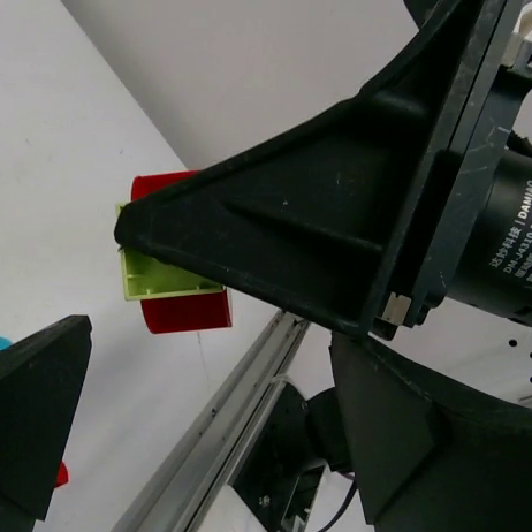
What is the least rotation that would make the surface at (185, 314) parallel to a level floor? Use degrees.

73°

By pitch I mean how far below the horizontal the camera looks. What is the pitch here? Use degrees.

28°

